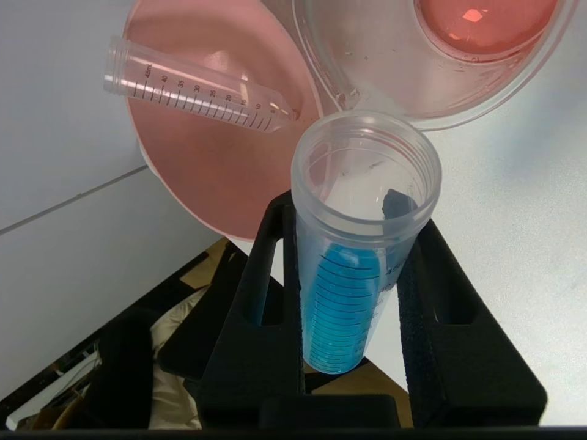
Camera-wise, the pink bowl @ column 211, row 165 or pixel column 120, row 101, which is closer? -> the pink bowl @ column 211, row 165
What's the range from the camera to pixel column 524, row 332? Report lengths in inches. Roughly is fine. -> about 10 inches
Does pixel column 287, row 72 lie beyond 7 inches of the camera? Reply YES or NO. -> YES
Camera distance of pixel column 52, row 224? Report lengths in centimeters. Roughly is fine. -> about 39 centimeters
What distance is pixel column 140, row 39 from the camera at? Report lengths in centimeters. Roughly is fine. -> about 23 centimeters
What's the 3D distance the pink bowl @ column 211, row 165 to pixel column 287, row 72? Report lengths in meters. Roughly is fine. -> about 0.08 meters
